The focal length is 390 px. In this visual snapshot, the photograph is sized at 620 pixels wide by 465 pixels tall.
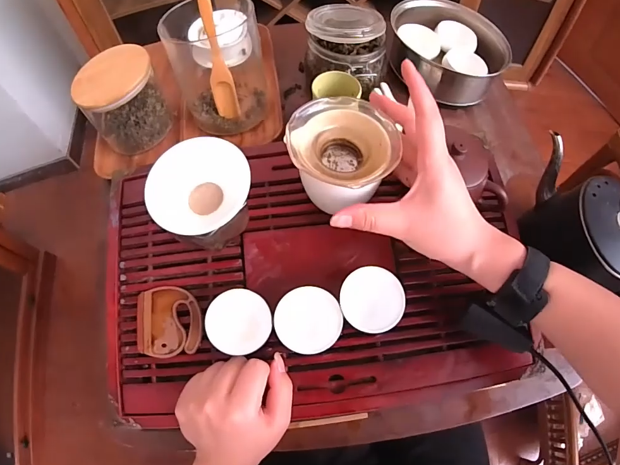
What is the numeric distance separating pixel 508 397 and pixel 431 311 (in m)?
0.147

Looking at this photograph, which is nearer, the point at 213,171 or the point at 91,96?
the point at 213,171

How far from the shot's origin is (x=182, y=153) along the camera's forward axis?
0.294 m

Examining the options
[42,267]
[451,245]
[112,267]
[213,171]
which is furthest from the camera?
[42,267]

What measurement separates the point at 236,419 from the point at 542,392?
34.9 centimetres

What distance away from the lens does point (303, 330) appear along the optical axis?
294 millimetres

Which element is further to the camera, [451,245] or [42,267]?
[42,267]

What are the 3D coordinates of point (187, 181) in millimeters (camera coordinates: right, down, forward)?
(-99, -43, 305)

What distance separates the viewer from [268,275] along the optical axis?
1.174 feet

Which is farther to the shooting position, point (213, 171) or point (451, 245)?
point (213, 171)

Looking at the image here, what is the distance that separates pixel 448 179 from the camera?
26.8cm

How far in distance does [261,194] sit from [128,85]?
18.9cm

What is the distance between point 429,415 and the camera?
0.354m

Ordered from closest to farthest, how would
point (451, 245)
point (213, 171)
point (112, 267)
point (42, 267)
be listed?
point (451, 245)
point (213, 171)
point (112, 267)
point (42, 267)

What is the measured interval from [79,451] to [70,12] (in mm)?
1254

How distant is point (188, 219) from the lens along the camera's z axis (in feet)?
0.948

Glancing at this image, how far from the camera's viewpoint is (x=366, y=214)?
280 mm

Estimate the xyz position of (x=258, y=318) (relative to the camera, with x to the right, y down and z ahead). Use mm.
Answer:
(-45, 75, 331)

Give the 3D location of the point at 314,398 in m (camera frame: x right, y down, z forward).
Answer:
(0.005, 0.146, 0.320)

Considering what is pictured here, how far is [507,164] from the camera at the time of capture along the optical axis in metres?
0.471

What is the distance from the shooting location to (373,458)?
44.3 cm

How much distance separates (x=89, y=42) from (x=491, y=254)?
0.976m

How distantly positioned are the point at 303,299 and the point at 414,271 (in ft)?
0.397
